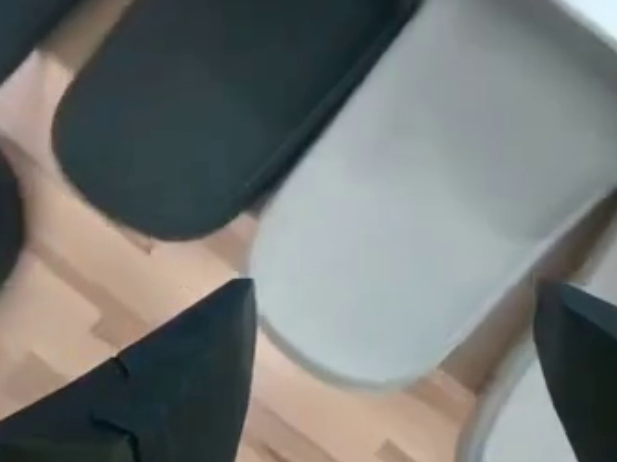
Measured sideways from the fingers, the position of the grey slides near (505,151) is 4 cm to the right.
